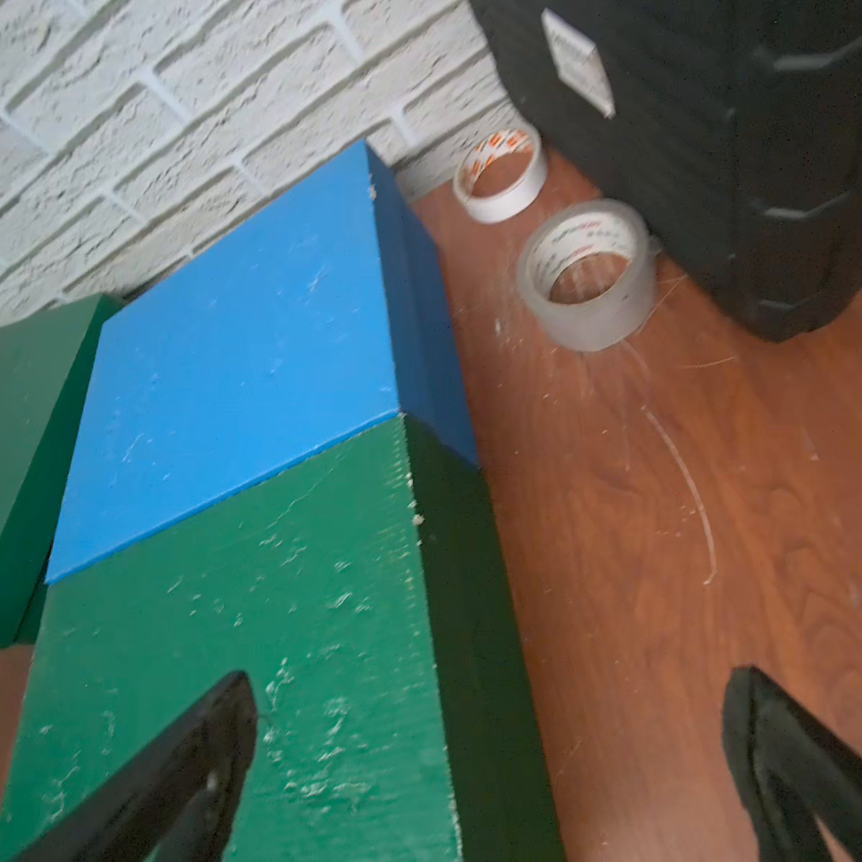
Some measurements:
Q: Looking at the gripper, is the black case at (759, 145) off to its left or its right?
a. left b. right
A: b
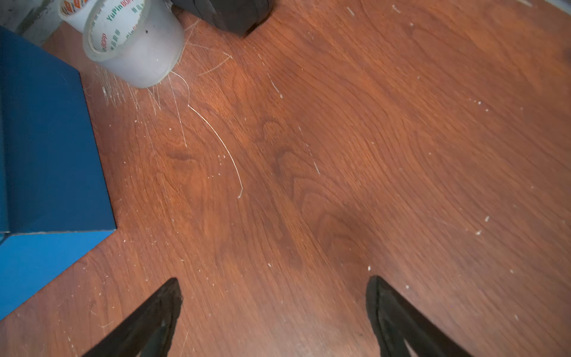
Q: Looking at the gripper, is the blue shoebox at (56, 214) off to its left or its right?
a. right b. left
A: b
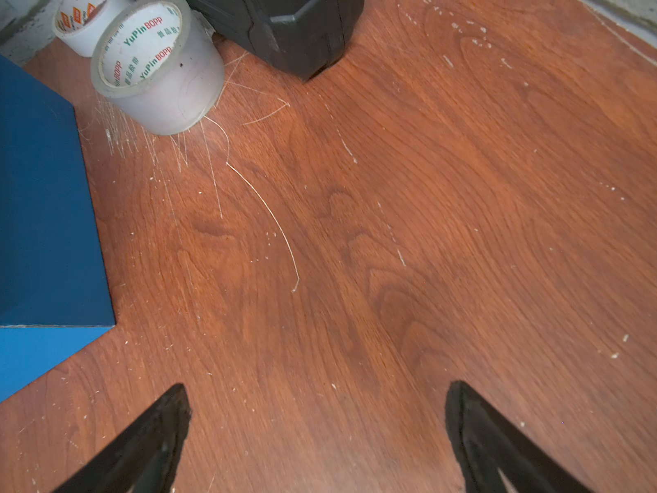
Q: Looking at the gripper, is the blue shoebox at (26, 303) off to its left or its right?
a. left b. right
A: a
